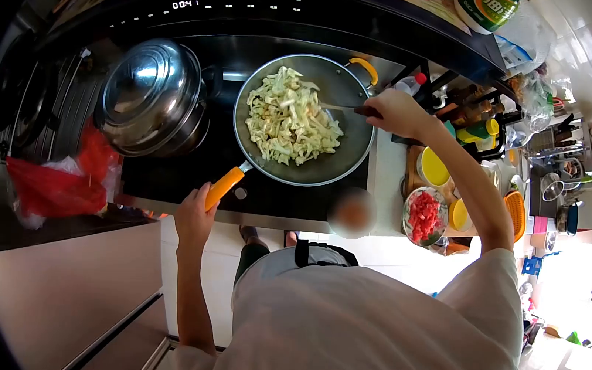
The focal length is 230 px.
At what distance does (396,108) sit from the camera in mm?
317

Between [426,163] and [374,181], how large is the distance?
0.182m

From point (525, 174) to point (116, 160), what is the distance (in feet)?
6.308

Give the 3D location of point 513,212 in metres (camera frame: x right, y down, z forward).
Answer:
(1.109, 0.138, 0.752)

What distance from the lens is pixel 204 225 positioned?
0.413 meters

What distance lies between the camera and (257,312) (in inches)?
13.58

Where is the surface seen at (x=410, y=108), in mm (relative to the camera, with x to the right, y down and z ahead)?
(176, -122, 308)

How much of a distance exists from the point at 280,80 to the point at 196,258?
18.26 inches

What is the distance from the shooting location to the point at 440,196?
69.0 centimetres

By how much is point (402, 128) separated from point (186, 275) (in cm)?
46.1

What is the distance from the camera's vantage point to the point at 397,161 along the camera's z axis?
0.736 meters

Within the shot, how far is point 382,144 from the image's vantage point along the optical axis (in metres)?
0.740

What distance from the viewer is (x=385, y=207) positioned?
72.1cm

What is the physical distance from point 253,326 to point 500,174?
3.630 feet

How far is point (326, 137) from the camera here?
1.939 ft

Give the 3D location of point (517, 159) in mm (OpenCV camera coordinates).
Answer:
(1202, -150, 788)

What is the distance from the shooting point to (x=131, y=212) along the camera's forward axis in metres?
1.137
